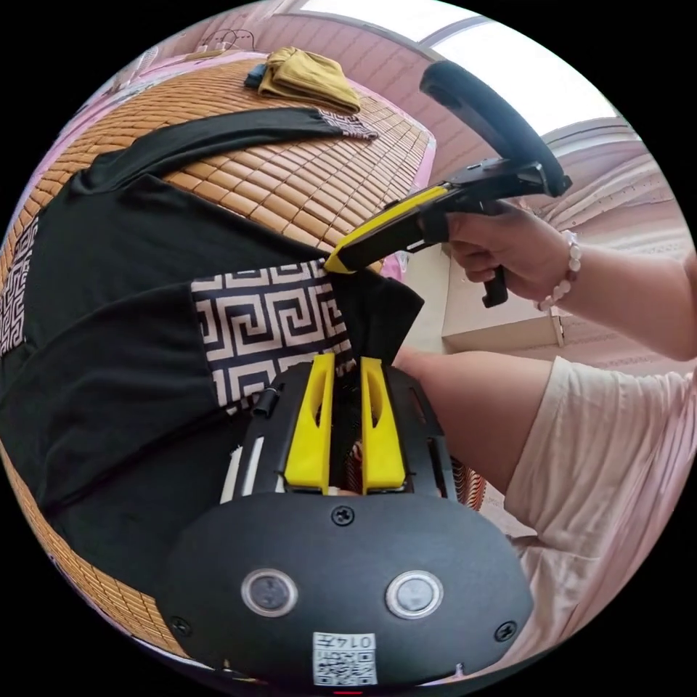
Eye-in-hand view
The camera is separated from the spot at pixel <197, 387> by 173 mm.
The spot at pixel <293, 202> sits 254 mm from the camera.
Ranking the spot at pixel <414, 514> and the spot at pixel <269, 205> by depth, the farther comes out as the spot at pixel <269, 205>.
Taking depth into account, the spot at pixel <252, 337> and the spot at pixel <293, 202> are 217 mm apart.
